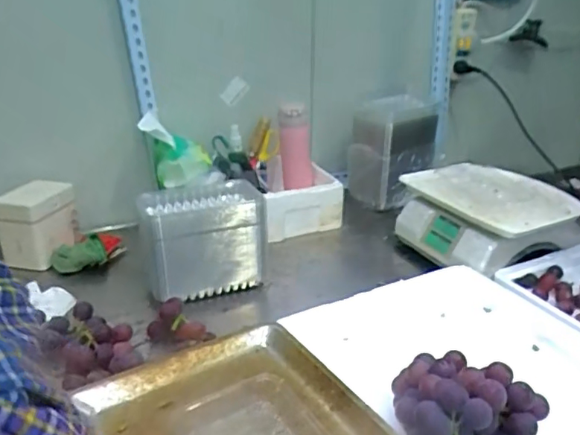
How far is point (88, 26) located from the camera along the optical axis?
37.58 inches

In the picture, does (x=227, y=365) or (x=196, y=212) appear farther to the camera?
(x=196, y=212)

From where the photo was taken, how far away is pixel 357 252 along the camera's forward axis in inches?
42.54

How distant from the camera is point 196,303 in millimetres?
871

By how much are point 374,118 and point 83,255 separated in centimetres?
74.9

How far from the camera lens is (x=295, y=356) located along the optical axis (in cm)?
59.1

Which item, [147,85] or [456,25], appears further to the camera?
[456,25]

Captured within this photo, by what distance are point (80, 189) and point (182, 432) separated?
0.692 metres

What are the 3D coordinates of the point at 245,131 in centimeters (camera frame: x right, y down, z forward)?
(-9.8, -18.9, 118.4)

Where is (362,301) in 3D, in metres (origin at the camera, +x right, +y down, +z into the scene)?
(0.112, 0.128, 0.813)

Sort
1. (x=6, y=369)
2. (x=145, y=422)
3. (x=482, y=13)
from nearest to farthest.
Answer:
(x=6, y=369), (x=145, y=422), (x=482, y=13)

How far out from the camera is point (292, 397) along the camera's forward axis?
1.751ft

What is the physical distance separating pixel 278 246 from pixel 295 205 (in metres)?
0.086

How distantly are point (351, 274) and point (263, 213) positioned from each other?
25.9cm

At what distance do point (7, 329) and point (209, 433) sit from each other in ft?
0.969

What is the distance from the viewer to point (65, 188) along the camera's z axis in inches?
37.73

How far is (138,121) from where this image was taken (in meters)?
1.028

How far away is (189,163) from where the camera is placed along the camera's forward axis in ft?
3.222

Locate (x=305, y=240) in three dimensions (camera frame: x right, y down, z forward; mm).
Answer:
(32, 47, 1097)

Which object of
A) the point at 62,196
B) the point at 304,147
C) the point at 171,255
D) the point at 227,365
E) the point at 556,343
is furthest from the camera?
the point at 304,147

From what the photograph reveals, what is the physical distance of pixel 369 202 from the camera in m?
1.240

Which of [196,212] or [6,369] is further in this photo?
[196,212]

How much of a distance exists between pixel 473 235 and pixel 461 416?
491 mm
